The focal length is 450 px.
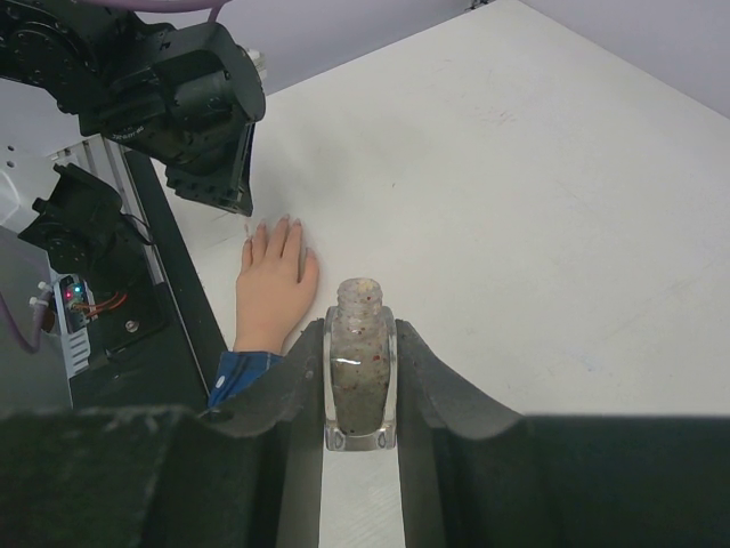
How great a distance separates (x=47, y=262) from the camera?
0.575 meters

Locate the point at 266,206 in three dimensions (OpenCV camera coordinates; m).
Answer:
(-0.133, -0.098, 0.593)

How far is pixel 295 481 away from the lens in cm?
7.8

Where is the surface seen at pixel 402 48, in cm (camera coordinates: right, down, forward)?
(6.2, -40.2, 77.0)

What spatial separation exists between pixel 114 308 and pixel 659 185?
0.672m

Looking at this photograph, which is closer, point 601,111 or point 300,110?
point 601,111

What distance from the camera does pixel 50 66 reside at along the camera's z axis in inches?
11.16

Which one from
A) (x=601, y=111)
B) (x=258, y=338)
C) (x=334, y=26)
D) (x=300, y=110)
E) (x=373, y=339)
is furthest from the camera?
(x=334, y=26)

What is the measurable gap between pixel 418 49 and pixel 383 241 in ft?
1.375

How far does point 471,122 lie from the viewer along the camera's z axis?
64.4 cm

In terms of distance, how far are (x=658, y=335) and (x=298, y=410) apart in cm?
47.4

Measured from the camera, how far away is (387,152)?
2.061ft

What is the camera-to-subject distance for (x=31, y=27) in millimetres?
265

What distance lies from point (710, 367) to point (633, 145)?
0.309 m

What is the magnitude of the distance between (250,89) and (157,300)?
0.296 meters

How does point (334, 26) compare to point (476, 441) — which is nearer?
point (476, 441)

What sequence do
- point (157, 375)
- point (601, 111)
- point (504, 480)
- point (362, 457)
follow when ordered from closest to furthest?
point (504, 480) → point (362, 457) → point (157, 375) → point (601, 111)

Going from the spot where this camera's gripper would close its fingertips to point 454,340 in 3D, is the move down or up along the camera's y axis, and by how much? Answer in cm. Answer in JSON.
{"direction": "down", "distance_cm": 4.6}

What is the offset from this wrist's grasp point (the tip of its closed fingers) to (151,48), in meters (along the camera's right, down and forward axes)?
(-0.147, -0.177, 0.155)

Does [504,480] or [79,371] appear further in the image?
[79,371]

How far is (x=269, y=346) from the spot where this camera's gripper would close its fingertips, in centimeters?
30.6

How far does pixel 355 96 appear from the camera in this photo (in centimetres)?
70.8

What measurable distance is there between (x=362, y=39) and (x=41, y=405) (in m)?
0.770

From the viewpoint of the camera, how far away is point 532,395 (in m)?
0.423

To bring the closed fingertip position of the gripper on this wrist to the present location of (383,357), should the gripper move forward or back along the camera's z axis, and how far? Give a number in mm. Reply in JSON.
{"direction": "back", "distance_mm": 31}

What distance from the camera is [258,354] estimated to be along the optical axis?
41.8 cm

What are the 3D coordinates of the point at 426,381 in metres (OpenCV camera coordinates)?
(0.012, 0.021, 0.092)
